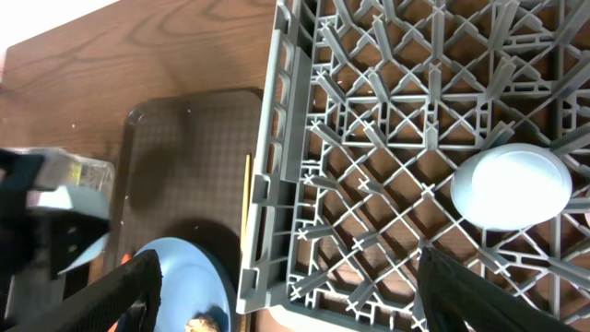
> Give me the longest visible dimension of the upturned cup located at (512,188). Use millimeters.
93 mm.
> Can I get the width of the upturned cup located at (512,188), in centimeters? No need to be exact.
I'd say 6 cm.
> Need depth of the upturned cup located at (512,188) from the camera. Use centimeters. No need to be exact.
21 cm, roughly.
